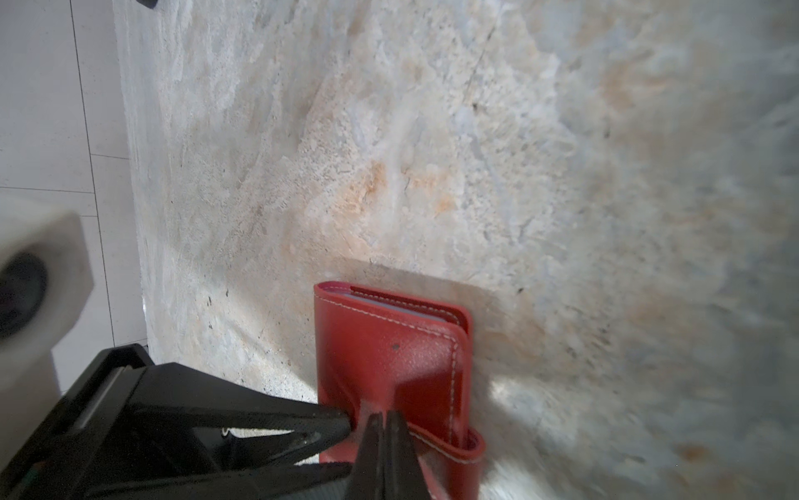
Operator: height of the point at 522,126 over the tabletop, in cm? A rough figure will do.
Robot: It's 0 cm up.
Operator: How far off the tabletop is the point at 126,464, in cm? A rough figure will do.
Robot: Its height is 8 cm.
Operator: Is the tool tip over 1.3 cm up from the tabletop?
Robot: Yes.
